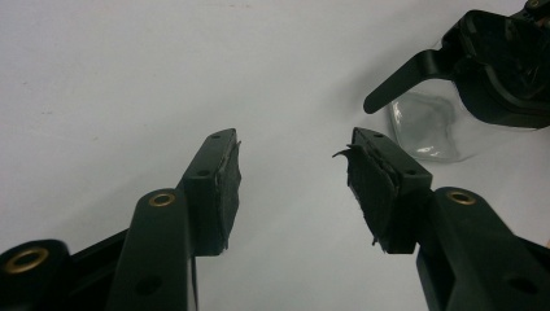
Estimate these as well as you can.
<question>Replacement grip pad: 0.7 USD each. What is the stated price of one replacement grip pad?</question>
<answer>The stated price of one replacement grip pad is 0.7 USD.</answer>
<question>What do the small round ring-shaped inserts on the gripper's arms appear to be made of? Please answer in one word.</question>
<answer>Brass</answer>
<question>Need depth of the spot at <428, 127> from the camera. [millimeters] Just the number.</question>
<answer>250</answer>
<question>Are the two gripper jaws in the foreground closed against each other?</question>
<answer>No, they are apart.</answer>
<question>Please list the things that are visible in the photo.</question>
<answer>Black gripper jaws, a clear object, another black device, a pale surface</answer>
